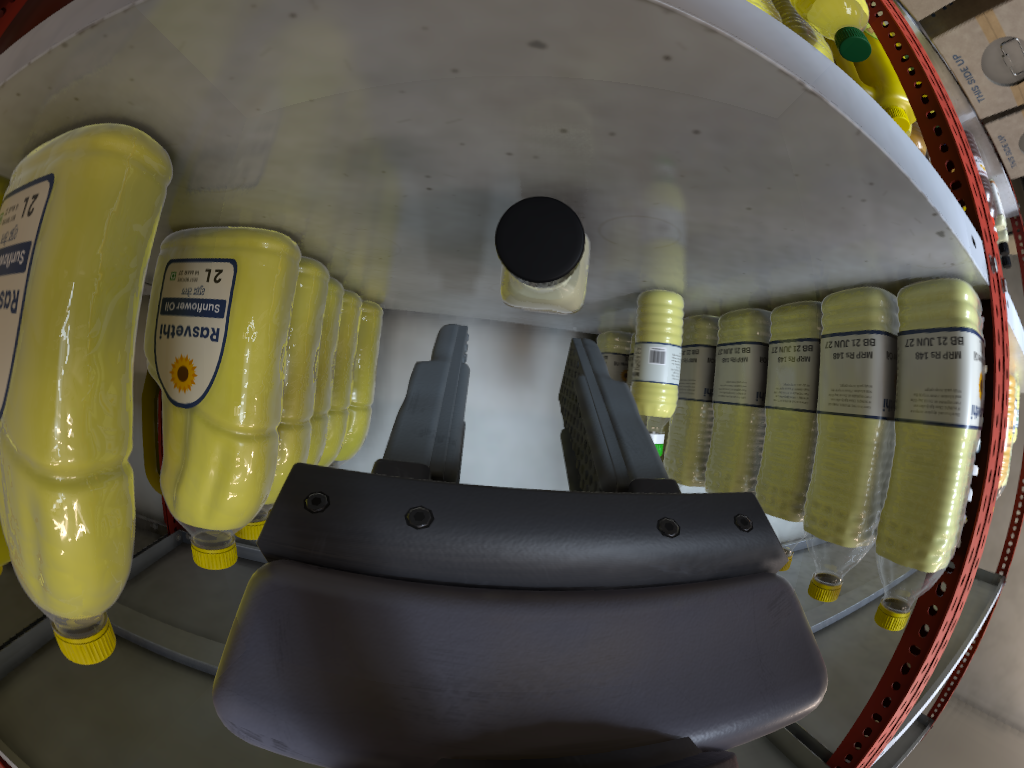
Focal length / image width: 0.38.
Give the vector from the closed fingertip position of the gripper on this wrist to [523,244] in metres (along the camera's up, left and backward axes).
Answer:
(0.036, -0.002, 0.035)

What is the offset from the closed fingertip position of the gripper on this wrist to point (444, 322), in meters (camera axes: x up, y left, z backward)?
(0.098, 0.118, -0.513)

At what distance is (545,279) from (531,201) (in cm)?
2.6

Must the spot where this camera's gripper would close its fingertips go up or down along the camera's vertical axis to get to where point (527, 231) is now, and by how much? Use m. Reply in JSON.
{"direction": "up", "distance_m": 0.040}

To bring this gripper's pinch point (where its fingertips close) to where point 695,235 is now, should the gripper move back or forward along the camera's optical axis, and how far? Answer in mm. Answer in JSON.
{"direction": "forward", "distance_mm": 62}

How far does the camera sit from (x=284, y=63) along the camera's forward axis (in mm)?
88

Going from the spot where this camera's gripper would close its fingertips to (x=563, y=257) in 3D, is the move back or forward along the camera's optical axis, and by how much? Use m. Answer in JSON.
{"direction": "back", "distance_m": 0.035}

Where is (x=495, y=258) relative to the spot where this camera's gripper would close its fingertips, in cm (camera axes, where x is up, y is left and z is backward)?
(9.8, 1.5, -16.7)

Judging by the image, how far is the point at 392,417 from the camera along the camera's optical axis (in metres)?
0.653

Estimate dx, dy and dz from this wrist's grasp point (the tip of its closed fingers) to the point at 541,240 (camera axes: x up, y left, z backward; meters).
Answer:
(0.037, -0.008, 0.036)

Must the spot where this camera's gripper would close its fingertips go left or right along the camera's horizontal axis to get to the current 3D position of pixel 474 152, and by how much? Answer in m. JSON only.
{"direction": "left", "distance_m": 0.019}

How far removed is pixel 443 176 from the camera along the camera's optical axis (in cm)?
18.2

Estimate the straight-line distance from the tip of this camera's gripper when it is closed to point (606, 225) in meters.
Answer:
0.129

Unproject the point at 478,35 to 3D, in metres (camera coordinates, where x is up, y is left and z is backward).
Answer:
(0.105, 0.010, -0.085)

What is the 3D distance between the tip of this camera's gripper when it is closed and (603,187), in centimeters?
10.5

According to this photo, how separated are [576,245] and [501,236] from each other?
2.4 cm

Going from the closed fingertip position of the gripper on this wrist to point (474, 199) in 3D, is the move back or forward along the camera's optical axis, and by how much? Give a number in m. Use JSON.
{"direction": "forward", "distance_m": 0.056}

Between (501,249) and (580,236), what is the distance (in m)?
0.025

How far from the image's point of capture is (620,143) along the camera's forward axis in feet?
0.451

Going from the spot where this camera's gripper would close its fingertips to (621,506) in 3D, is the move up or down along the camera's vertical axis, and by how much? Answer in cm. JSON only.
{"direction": "down", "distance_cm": 3.0}
